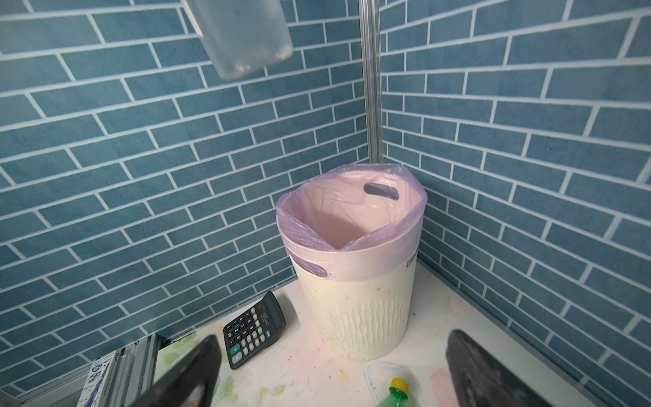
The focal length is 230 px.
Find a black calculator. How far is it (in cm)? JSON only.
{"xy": [252, 331], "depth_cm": 55.6}
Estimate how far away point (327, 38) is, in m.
0.543
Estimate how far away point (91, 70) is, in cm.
38.7
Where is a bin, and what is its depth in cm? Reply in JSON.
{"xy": [351, 218], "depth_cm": 58.8}
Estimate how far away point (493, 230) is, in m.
0.465
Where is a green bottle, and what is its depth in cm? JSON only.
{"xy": [398, 390], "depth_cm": 39.9}
